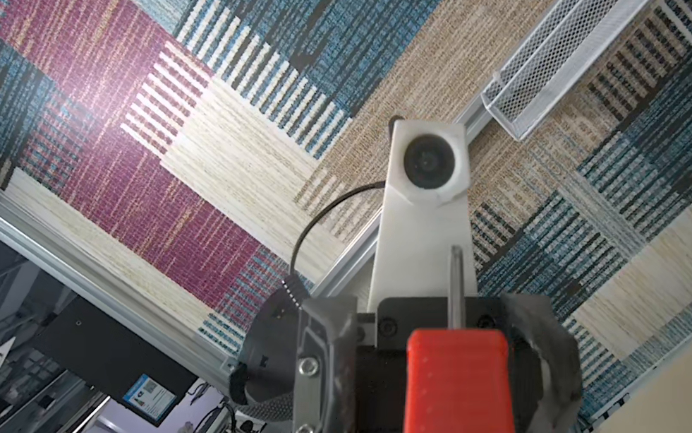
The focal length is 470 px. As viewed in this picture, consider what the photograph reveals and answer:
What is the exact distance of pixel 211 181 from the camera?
0.687 metres

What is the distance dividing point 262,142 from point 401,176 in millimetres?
465

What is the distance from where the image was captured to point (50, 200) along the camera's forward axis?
0.754 m

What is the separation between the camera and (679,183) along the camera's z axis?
53.2cm

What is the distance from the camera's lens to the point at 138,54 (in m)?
0.655

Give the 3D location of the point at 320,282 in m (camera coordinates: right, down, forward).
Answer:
(-0.027, 0.084, 0.667)

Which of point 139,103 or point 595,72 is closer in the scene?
point 595,72

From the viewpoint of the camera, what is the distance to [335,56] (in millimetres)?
595

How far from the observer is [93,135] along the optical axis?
70.6cm

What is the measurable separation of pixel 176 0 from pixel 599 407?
0.765 metres

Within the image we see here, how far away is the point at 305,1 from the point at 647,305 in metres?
0.578

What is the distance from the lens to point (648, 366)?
24.31 inches

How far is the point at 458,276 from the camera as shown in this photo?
171mm

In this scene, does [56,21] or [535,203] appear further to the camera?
[56,21]

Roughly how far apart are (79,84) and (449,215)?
0.616 m

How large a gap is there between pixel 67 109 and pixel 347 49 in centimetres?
36.4

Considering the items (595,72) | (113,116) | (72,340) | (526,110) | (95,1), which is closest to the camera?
(526,110)

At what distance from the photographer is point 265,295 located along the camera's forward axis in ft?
2.385

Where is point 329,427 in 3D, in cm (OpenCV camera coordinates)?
(-0.3, 5.3, 13.1)

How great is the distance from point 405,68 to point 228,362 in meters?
0.477

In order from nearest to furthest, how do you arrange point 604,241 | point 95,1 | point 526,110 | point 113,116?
point 526,110 < point 604,241 < point 95,1 < point 113,116

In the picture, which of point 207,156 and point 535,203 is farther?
point 207,156

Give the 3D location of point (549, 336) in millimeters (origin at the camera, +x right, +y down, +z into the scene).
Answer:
(56, 31, 122)
